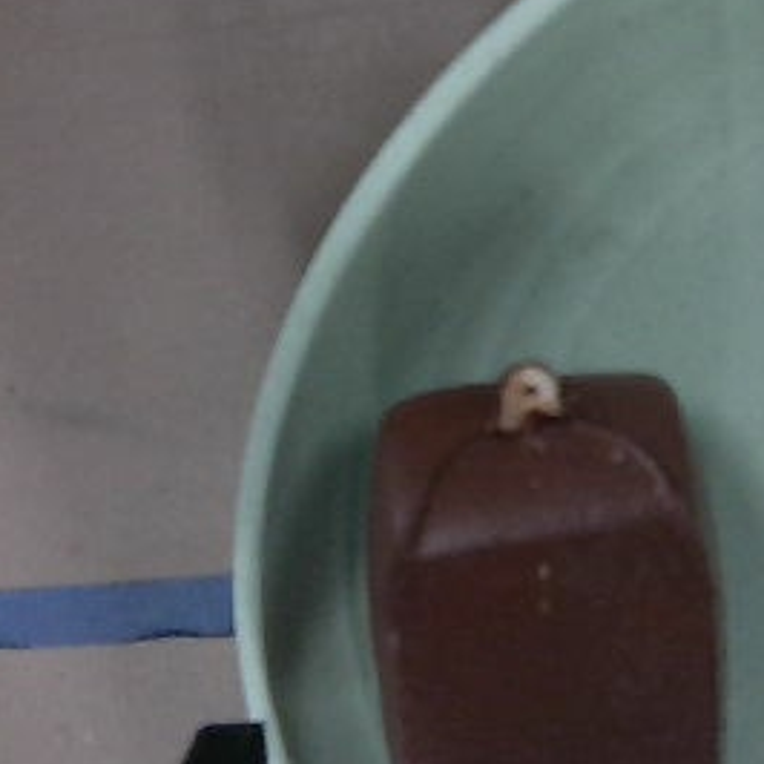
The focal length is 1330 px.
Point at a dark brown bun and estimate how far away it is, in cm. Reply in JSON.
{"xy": [550, 670], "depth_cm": 13.0}
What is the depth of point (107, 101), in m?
0.158
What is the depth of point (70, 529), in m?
0.181
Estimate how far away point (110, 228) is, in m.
0.164
